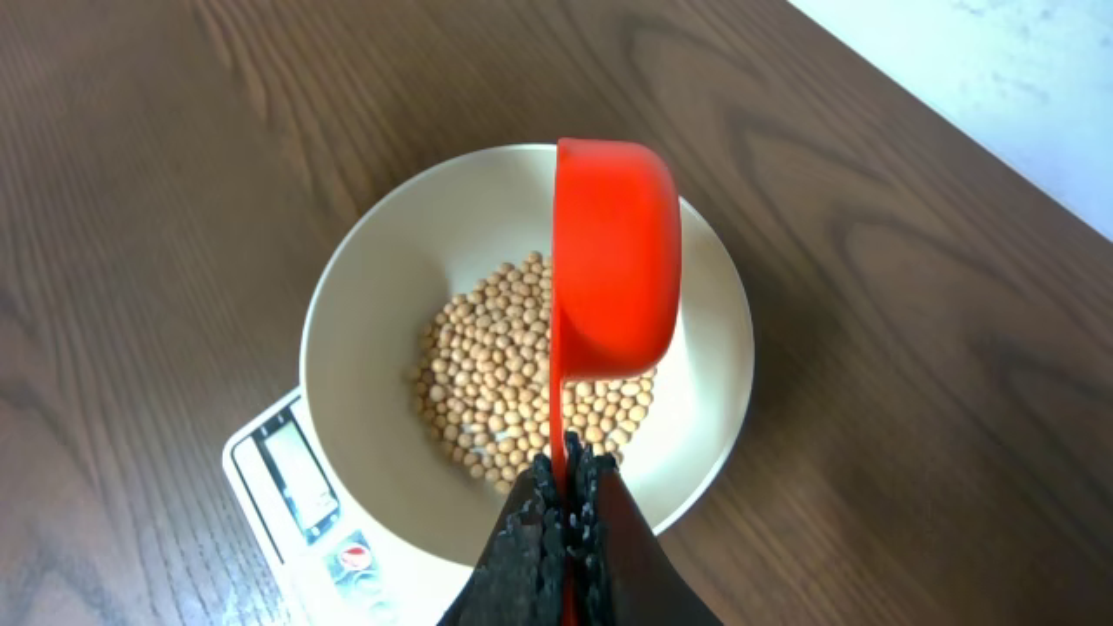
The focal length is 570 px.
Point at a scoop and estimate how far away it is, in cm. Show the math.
Pixel: (616, 206)
Edges: (551, 311), (674, 314)
Apparent size = sqrt((674 - 551)**2 + (314 - 311)**2) = 123 px
Actual size ~ 2.4 cm
Distance = focal length * actual size / apparent size = 570 * 2.4 / 123 = 11.1 cm
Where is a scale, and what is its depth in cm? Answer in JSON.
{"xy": [357, 576], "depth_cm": 25.8}
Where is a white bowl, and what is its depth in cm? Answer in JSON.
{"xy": [465, 218], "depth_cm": 26.2}
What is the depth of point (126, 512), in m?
0.292
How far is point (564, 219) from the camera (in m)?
0.106
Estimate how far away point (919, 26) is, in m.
0.334
